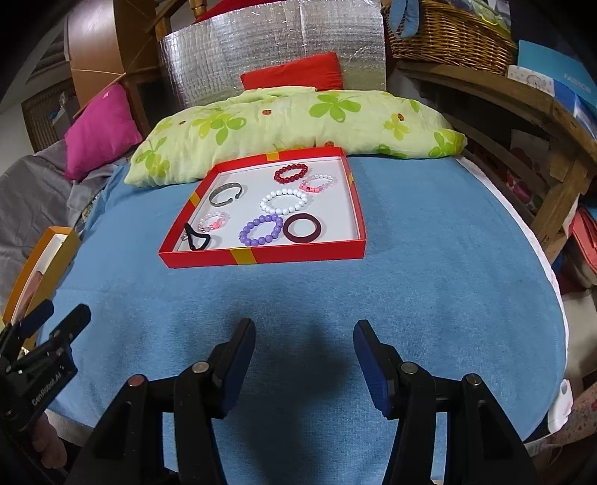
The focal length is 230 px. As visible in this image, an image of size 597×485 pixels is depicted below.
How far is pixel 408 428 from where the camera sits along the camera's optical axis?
4.8cm

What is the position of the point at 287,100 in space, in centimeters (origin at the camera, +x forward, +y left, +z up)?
(39.4, 3.2, 34.3)

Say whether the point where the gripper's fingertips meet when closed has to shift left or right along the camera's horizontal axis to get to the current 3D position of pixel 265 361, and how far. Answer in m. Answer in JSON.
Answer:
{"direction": "left", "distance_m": 0.034}

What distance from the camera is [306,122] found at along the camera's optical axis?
378 mm

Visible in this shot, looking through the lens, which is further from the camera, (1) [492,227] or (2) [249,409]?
(1) [492,227]

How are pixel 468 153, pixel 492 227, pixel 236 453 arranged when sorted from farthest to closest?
pixel 468 153
pixel 492 227
pixel 236 453

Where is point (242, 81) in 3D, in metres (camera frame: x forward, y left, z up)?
(0.736, 0.259, 0.788)

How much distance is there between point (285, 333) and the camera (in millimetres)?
209

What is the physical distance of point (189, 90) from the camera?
75.1cm

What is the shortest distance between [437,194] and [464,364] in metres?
0.28

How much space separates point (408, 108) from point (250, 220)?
1.408ft

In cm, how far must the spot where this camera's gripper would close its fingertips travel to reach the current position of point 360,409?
10.1

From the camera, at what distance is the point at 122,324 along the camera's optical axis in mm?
235

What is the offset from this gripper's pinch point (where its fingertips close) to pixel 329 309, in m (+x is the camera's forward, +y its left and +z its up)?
(0.090, -0.025, -0.009)

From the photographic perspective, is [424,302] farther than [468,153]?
No

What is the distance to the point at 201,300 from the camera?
24.5cm

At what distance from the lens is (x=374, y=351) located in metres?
0.09

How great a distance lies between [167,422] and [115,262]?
1.038 ft

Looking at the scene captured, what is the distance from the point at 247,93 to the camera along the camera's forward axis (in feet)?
2.35

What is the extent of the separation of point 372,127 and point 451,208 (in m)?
0.22

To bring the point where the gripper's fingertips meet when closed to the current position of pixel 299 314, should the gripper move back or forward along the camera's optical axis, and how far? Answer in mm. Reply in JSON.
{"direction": "forward", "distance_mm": 91}

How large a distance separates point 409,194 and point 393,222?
8.4 centimetres

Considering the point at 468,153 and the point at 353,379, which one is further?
the point at 468,153

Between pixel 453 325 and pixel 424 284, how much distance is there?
0.182 feet

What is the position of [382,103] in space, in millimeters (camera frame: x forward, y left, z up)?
(377, -169, 338)

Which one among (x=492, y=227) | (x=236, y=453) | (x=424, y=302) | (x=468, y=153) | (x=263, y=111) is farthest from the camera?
(x=468, y=153)

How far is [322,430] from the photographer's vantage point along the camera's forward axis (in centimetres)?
15.1
